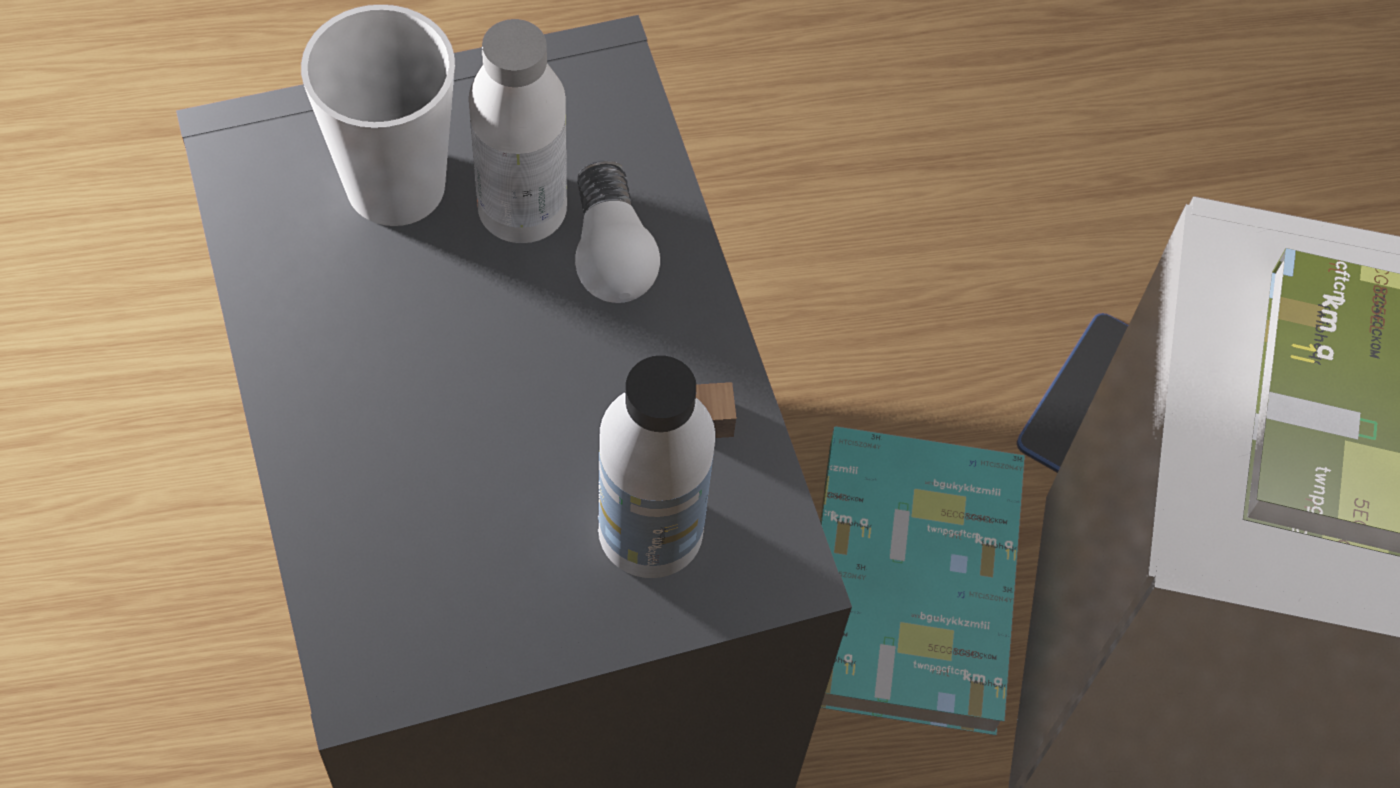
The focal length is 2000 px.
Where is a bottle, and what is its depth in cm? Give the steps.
Position in the image: (518, 135)
Opposite edges: (471, 133), (565, 128)
Size in pixels = √((565 − 471)² + (133 − 128)²) = 94 px
Physical size ≈ 4.5 cm
Depth = focal length × physical size ÷ size in pixels = 2000 × 4.5 ÷ 94 = 95.7 cm
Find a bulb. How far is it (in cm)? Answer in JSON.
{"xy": [613, 237], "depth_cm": 99.4}
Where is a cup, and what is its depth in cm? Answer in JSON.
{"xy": [384, 86], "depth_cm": 102.3}
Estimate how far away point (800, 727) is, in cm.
110.2
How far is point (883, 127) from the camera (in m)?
1.634
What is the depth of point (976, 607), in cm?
140.5
